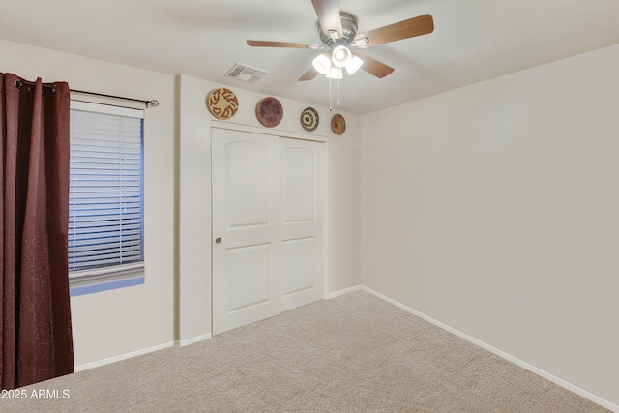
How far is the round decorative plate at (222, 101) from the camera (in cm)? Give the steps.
Endpoints: (205, 103), (239, 103)
Actual span ≈ 31.2 cm
Apparent span = 239 − 205 = 34 px
Focal length ≈ 280 px
Depth = focal length × actual span / apparent span = 280 × 31.2 / 34 = 256.9 cm
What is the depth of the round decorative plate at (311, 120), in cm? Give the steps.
Endpoints: (309, 107), (309, 131)
Actual span ≈ 28.3 cm
Apparent span = 131 − 107 = 24 px
Depth = focal length × actual span / apparent span = 280 × 28.3 / 24 = 330.2 cm
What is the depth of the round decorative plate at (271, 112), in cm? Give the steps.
Endpoints: (269, 96), (269, 128)
Actual span ≈ 32.8 cm
Apparent span = 128 − 96 = 32 px
Depth = focal length × actual span / apparent span = 280 × 32.8 / 32 = 287.0 cm
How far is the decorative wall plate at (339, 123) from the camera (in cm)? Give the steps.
Endpoints: (338, 113), (338, 135)
Actual span ≈ 27.6 cm
Apparent span = 135 − 113 = 22 px
Depth = focal length × actual span / apparent span = 280 × 27.6 / 22 = 351.3 cm
